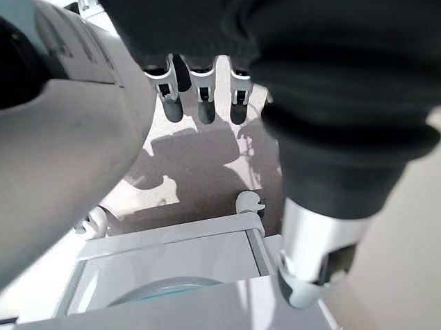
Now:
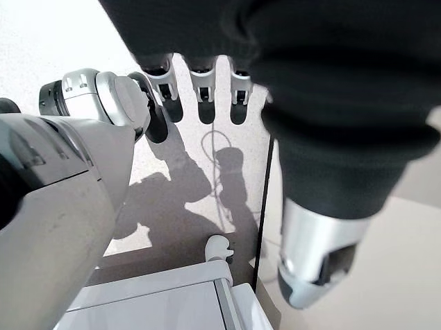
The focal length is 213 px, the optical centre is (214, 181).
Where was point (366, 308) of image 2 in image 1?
[415, 250]
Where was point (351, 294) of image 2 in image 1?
[397, 237]
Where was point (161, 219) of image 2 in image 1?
[191, 174]
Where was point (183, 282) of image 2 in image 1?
[216, 231]
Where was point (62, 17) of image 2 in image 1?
out of view
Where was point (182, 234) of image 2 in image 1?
[213, 189]
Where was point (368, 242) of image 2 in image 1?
[424, 177]
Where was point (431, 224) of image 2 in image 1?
out of view
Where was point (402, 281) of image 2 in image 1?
out of view
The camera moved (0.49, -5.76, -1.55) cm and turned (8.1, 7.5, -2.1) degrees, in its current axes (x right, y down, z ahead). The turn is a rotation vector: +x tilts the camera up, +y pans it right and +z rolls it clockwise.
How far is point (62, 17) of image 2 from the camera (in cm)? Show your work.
Same point in image 1: out of view, so can't triangulate
Depth by eye ≈ 52.2 cm
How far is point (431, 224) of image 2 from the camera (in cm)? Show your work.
Same point in image 1: out of view, so can't triangulate
Depth by eye ≈ 31.3 cm
